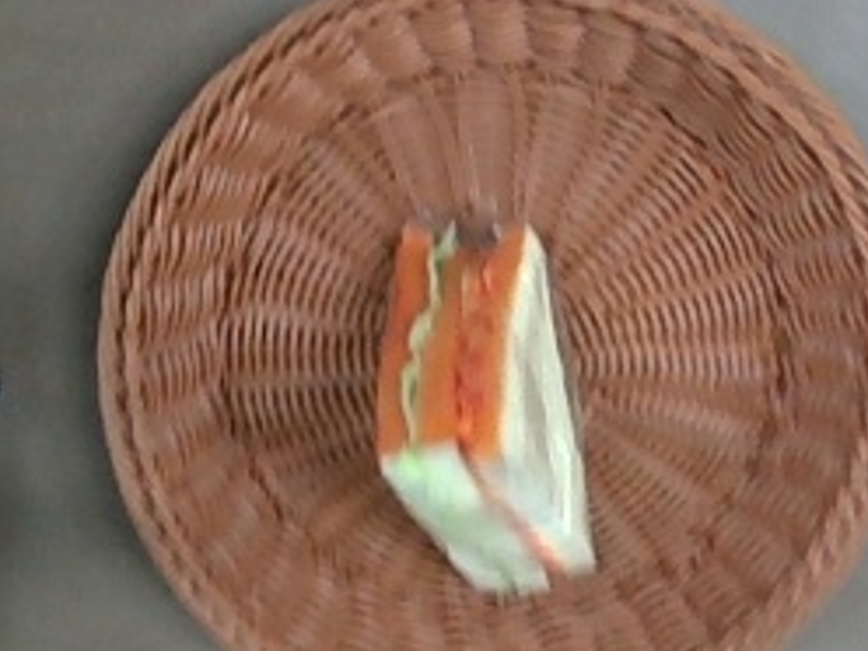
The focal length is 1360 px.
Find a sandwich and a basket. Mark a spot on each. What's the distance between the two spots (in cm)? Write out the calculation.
Sandwich: at (484, 404), depth ≈ 41.5 cm
Basket: at (757, 215), depth ≈ 51.7 cm
Offset in the image plane ≈ 12.7 cm
Depth offset = 51.7 - 41.5 = 10.2 cm
Straight-line distance = √(offset in the image plane² + depth offset²) = √(12.7² + 10.2²) = 16.3 cm
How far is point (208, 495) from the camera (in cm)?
51.9
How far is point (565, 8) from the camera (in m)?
0.479
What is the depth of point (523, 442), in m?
0.427
